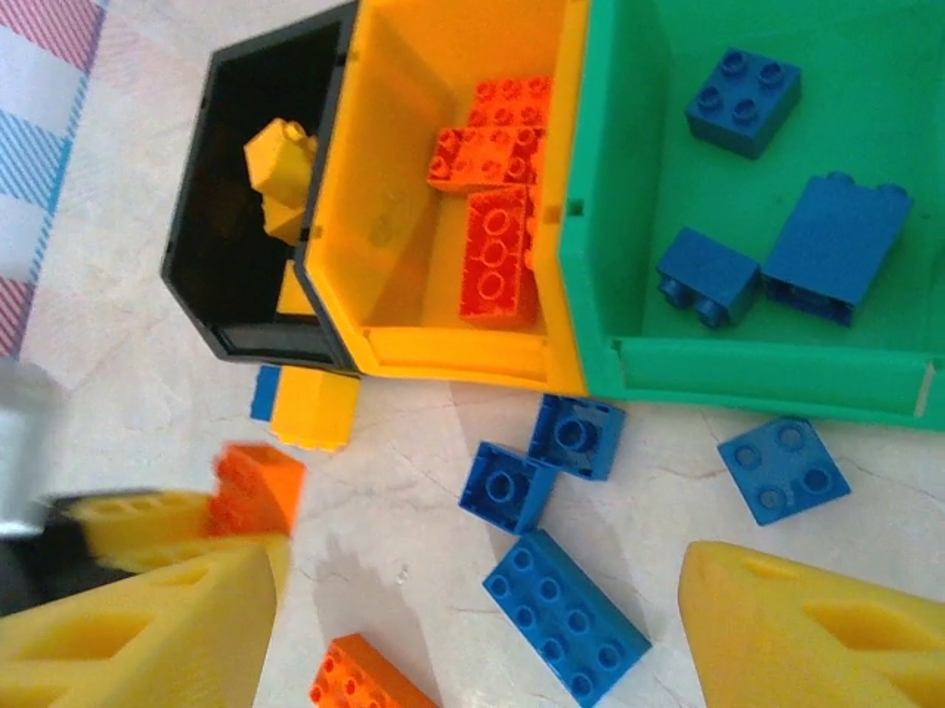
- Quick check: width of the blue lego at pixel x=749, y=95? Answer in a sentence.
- My estimate is 3.5 cm.
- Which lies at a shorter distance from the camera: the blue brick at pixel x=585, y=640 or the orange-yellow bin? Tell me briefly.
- Should be the blue brick.
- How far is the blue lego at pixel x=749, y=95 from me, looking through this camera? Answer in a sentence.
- I'd say 23.0 cm.
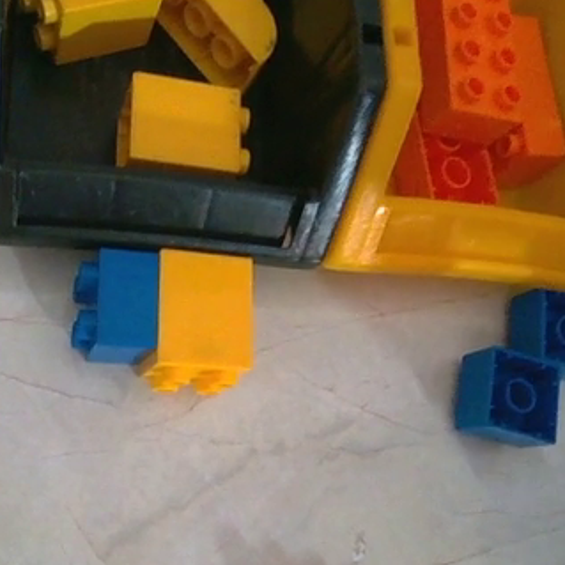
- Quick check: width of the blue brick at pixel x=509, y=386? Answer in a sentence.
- My estimate is 3.8 cm.
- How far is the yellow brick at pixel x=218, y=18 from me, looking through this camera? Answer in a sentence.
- I'd say 24.9 cm.
